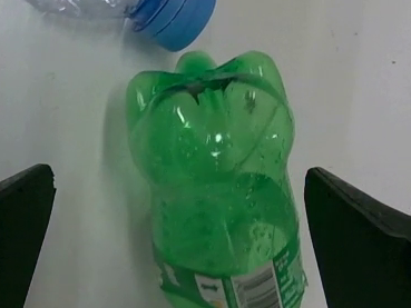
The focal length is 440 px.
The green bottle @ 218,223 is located 0.022 meters from the end effector's fingertips.
